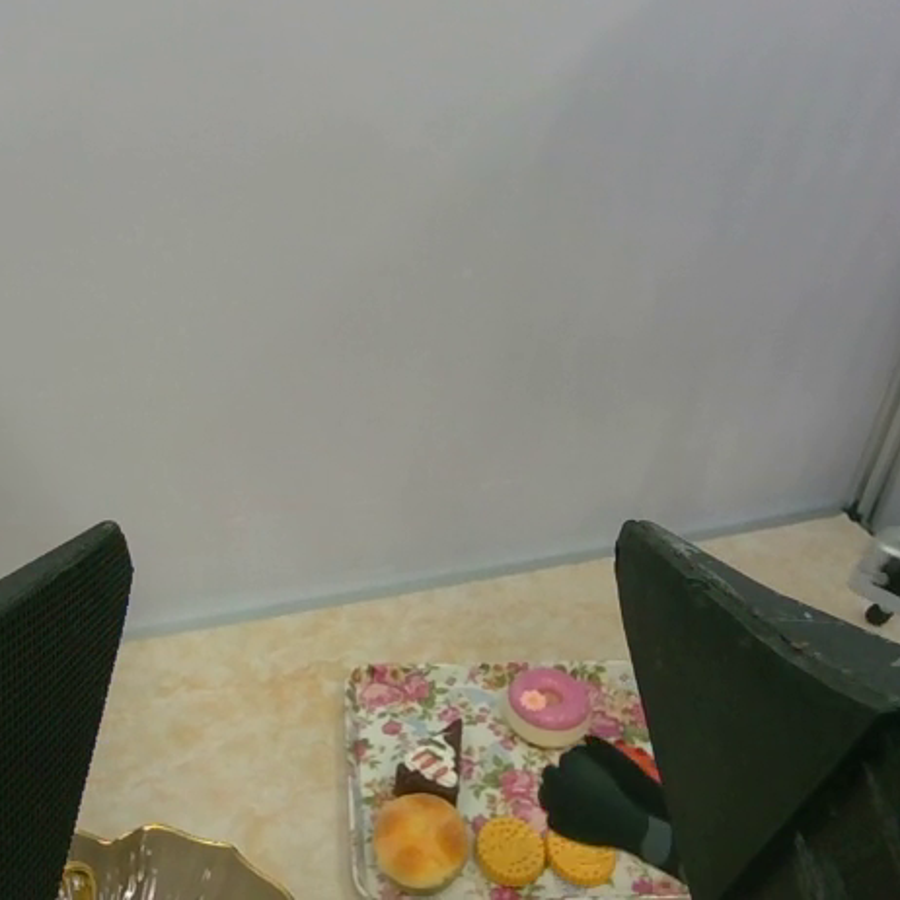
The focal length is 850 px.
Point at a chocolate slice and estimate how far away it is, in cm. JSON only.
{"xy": [429, 768], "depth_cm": 60.4}
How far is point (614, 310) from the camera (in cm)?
78.5
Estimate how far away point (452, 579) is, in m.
0.855
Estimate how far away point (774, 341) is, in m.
0.865
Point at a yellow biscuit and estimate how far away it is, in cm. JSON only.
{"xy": [511, 856], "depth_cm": 57.2}
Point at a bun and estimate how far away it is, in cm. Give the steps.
Pixel: (417, 842)
Edge pixels: (373, 843), (468, 843)
Apparent span = 468 - 373 = 95 px
Physical span ≈ 6.3 cm
Depth = focal length × physical span / apparent span = 850 × 6.3 / 95 = 56.4 cm
